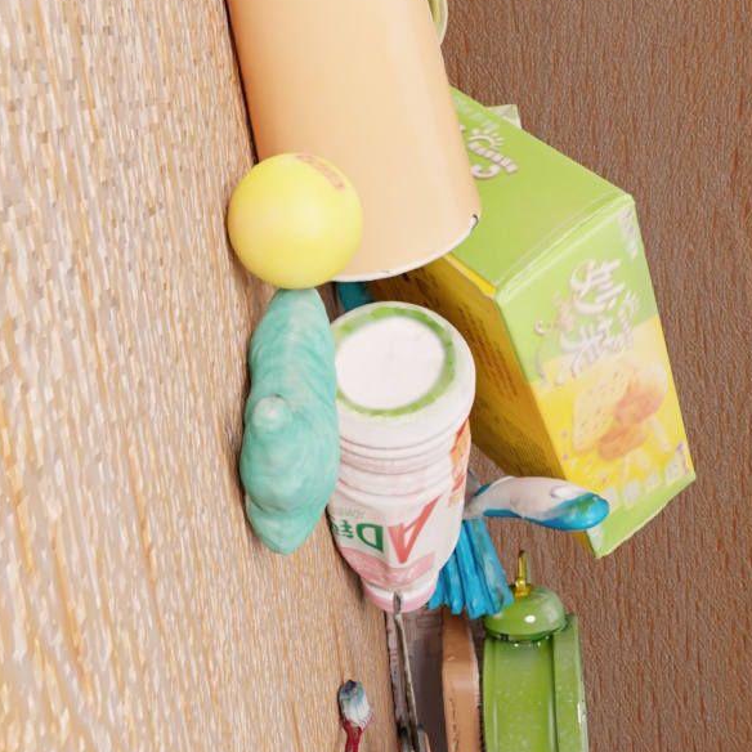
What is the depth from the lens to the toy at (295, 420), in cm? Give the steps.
Edges: (290, 290), (288, 554)
True size parallel to the image plane ≈ 8.0 cm
Size in the image = √((290 - 288)² + (554 - 290)²) = 264 px
Focal length ≈ 1180 px
Depth = focal length × true size / size in the image = 1180 × 8.0 / 264 = 35.8 cm
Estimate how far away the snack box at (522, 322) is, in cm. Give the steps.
Edges: (459, 123), (694, 472)
True size parallel to the image plane ≈ 20.0 cm
Size in the image = √((694 - 459)² + (472 - 123)²) = 421 px
Depth = focal length × true size / size in the image = 1180 × 20.0 / 421 = 56.1 cm
